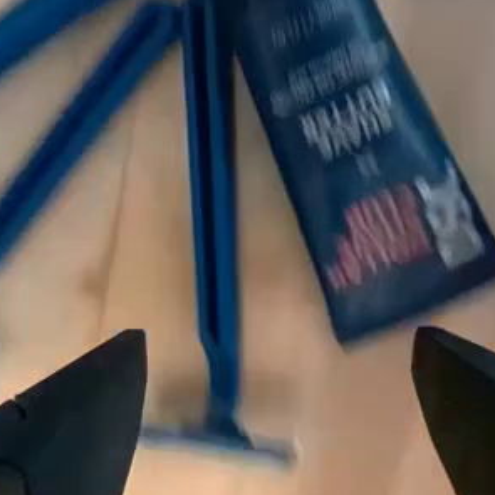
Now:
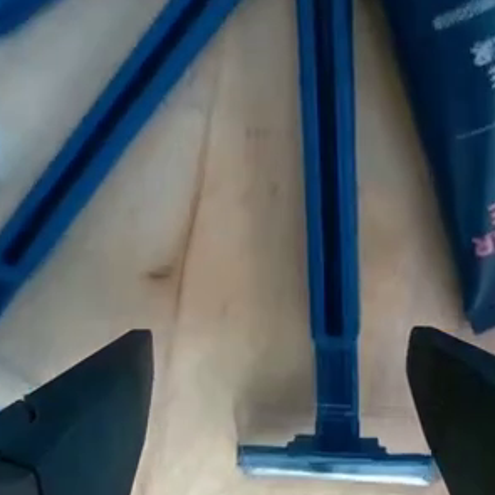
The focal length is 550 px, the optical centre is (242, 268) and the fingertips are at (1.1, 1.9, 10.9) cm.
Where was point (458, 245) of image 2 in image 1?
[321, 277]
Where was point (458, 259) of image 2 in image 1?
[324, 289]
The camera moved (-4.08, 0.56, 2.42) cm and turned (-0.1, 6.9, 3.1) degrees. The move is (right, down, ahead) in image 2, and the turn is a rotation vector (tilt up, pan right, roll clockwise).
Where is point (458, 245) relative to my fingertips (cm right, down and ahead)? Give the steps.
Same point in image 1: (321, 277)
Lens distortion: small
Without the rotation = (321, 277) rotated by (0.1, -6.9, -3.1) degrees = (255, 273)
Parallax in x = 255 - 458 = -203 px
Pixels from centre = 255 - 242 = 13 px
Depth = (focal length × move right - pixels from centre × move ahead) / parallax = (550 × (-4.08) - 13 × 2.42) / (-203) = (-2244 - 31.46) / (-203) = -2275.46 / (-203) = 11.2 cm
Right of the camera = (x - centre x) × depth / focal length = (458 - 242) × 11.2 / 550 = 4.4 cm
Down from the camera = (y - centre y) × depth / focal length = (245 - 268) × 11.2 / 550 = -0.5 cm
From the fingertips = (right, down, depth) - fingertips = (4.4, -0.5, 11.2) - (1.1, 1.9, 10.9) = (3.3, -2.4, 0.3) cm
Between the fingers? no
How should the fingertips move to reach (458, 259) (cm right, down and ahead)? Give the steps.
Same point in image 1: (324, 289)
Lens distortion: small
Without the rotation = (324, 289) rotated by (0.1, -6.9, -3.1) degrees = (258, 285)
Parallax in x = 258 - 458 = -200 px
Pixels from centre = 258 - 242 = 16 px
Depth = (focal length × move right - pixels from centre × move ahead) / parallax = (550 × (-4.08) - 16 × 2.42) / (-200) = (-2244 - 38.72) / (-200) = -2282.72 / (-200) = 11.4 cm
Right of the camera = (x - centre x) × depth / focal length = (458 - 242) × 11.4 / 550 = 4.5 cm
Down from the camera = (y - centre y) × depth / focal length = (259 - 268) × 11.4 / 550 = -0.2 cm
From the fingertips = (right, down, depth) - fingertips = (4.5, -0.2, 11.4) - (1.1, 1.9, 10.9) = (3.4, -2.1, 0.5) cm
Between the fingers? maybe
